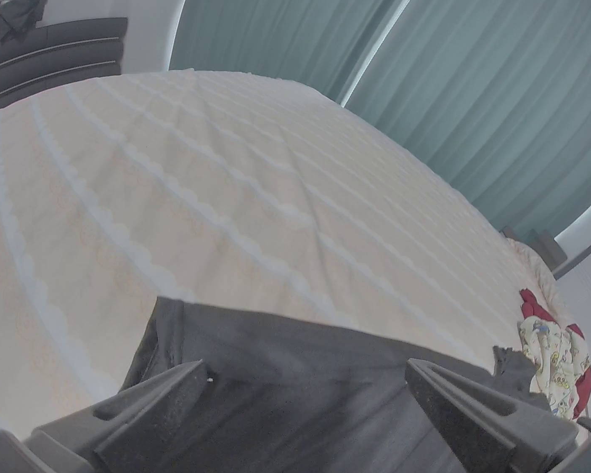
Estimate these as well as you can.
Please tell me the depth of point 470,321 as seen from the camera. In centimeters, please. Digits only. 27.1
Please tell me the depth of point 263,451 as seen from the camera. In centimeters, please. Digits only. 8.9
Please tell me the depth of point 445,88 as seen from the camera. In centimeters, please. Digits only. 97.2
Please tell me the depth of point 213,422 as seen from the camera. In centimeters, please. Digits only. 9.1
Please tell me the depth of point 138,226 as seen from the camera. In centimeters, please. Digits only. 16.4
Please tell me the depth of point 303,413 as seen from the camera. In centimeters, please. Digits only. 11.0
